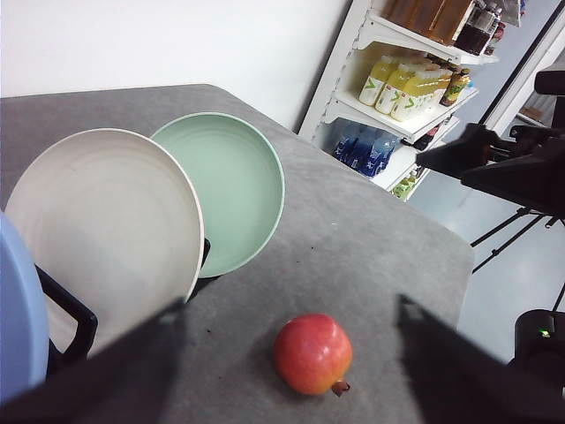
1. From this vantage point, how far off is the spot at pixel (184, 189), in centimetres?
36.0 cm.
2. Which is the closer of the two, the spot at pixel (517, 185) or the spot at pixel (284, 119)?
The spot at pixel (517, 185).
3. What is the distance between the camera and the spot at pixel (3, 118), in centimetres?
61.3 cm.
4. Would the spot at pixel (124, 298) be more than 19 cm from the camera in this shot? Write 1 for yes and 0 for no.
1
5. Tell me the distance from the camera to the spot at pixel (324, 119). Use centimetres.
175.5 cm.
